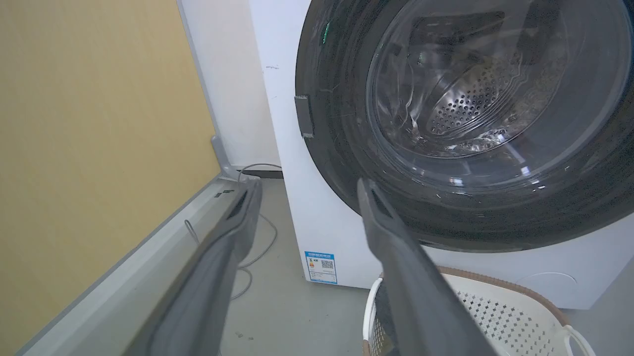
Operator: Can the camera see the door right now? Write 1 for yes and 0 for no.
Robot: 1
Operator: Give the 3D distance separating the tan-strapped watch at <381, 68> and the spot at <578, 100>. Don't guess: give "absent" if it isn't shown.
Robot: absent
